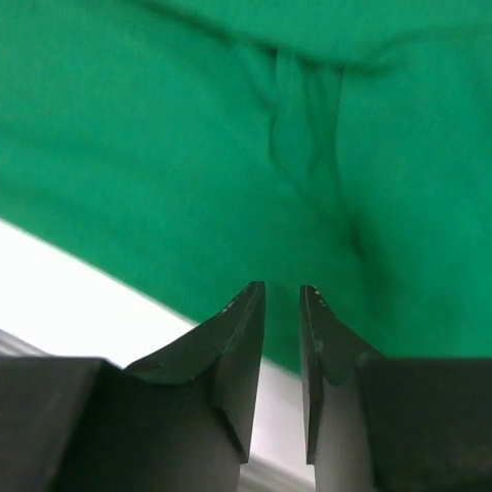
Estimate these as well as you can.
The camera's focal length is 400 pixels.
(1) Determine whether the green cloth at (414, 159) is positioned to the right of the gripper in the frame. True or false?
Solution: True.
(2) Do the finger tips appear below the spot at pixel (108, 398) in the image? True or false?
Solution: False.
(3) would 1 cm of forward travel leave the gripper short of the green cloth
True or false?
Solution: True.
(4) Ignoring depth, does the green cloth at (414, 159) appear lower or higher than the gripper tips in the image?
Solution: Higher.
